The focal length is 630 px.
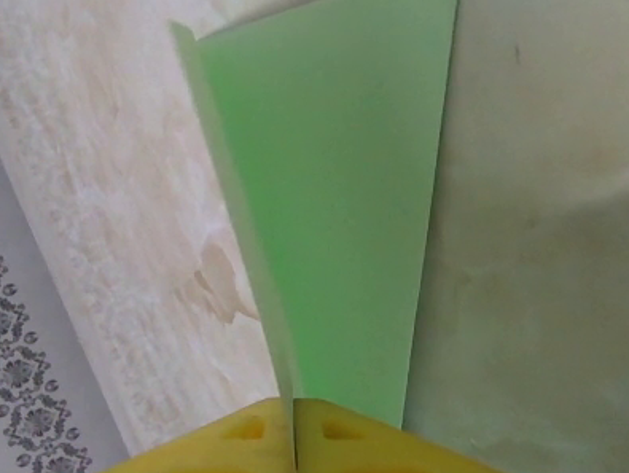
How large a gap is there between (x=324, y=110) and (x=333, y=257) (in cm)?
2.7

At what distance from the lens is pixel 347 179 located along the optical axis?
10.2 centimetres

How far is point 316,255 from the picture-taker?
11.4 cm

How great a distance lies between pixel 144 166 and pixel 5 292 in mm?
553

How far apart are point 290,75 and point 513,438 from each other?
0.232ft

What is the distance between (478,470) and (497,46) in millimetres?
50

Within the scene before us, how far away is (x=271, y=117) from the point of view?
10.9 cm

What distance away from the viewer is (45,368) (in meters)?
0.70

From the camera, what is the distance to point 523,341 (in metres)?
0.10

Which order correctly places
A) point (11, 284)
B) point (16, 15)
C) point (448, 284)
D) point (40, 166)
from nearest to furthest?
1. point (448, 284)
2. point (16, 15)
3. point (40, 166)
4. point (11, 284)

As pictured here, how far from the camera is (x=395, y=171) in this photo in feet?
0.32

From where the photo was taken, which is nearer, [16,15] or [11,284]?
[16,15]

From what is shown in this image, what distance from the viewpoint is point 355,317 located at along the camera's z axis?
0.12 meters

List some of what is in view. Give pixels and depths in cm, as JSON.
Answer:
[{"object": "paper", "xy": [335, 188], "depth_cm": 10.5}]

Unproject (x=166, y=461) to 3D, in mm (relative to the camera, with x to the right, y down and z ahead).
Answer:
(-17, 26, 73)

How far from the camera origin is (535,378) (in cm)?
9.6

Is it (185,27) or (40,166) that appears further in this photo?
(40,166)

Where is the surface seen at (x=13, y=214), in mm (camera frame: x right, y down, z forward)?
(-343, -25, 696)
